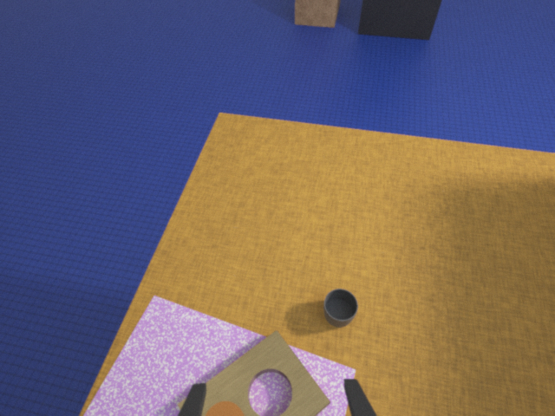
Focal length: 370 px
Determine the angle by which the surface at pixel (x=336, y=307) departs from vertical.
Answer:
90°
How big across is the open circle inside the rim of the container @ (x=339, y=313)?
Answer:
38mm
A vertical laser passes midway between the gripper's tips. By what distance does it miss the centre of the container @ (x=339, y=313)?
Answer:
152mm
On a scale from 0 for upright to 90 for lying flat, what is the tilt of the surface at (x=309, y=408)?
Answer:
90°
